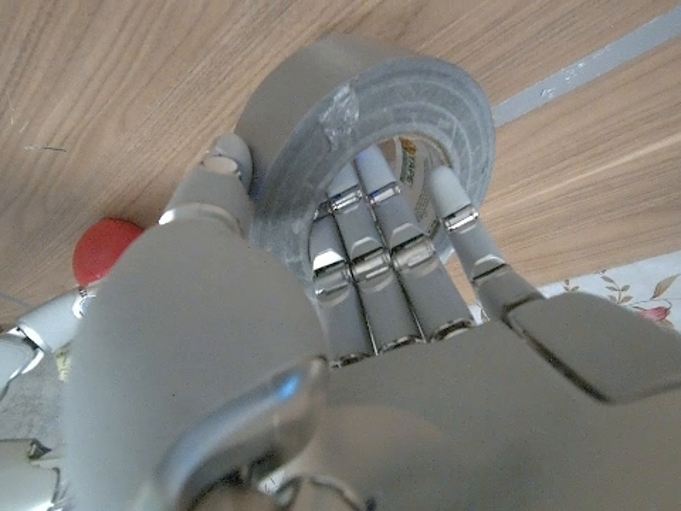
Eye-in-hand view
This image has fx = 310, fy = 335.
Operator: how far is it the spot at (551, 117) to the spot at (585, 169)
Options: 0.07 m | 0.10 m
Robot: 0.07 m
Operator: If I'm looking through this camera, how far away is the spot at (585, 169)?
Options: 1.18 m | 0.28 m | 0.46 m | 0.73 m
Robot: 0.28 m
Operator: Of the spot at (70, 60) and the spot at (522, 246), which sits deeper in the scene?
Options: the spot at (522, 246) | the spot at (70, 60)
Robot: the spot at (522, 246)
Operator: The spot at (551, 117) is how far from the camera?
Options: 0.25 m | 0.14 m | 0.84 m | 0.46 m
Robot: 0.25 m
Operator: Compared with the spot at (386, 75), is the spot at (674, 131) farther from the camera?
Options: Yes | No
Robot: Yes
